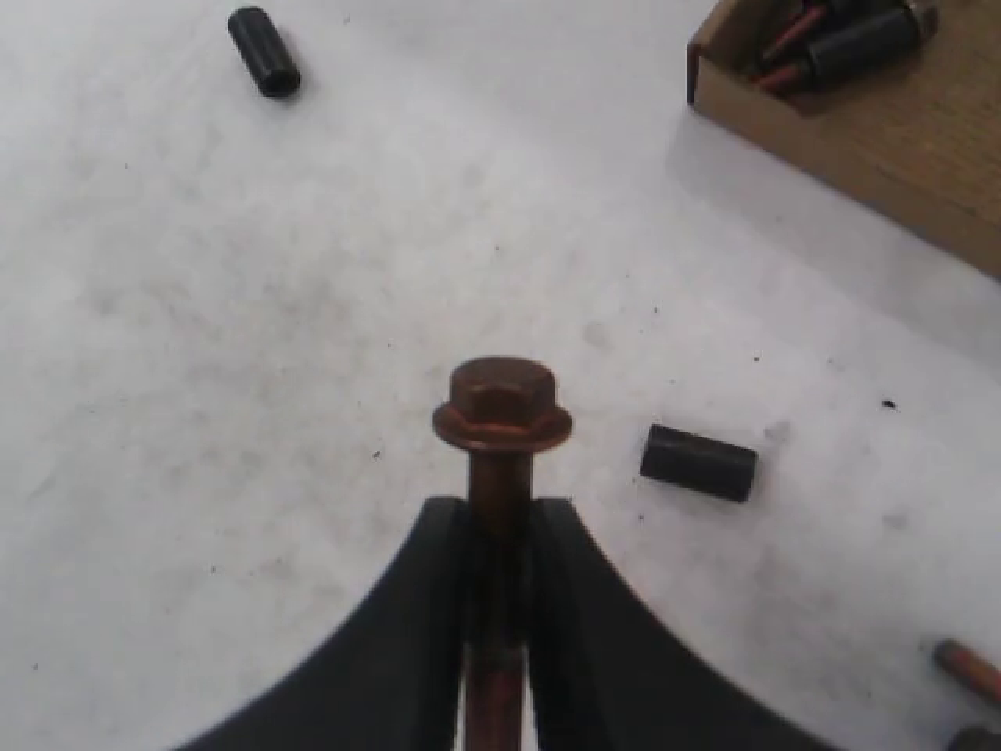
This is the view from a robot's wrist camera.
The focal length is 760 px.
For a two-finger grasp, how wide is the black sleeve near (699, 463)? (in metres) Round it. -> 0.02 metres.
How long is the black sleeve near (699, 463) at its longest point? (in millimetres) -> 33 millimetres.
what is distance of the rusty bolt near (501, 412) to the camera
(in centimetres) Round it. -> 11 centimetres.
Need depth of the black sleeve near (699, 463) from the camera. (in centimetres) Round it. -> 24 centimetres.
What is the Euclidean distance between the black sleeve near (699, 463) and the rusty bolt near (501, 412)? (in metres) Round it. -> 0.15 metres.
